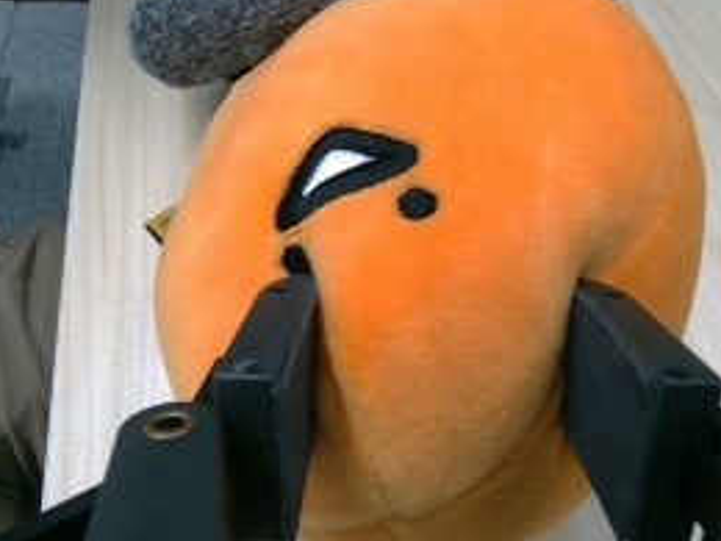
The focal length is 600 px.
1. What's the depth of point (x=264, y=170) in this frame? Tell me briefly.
The camera depth at point (x=264, y=170) is 9.6 centimeters.
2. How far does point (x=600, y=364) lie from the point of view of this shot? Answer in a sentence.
From where the picture was taken, point (x=600, y=364) is about 7.7 centimeters away.
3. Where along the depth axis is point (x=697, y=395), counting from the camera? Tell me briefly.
Measured from the camera, point (x=697, y=395) is 6.3 centimeters away.
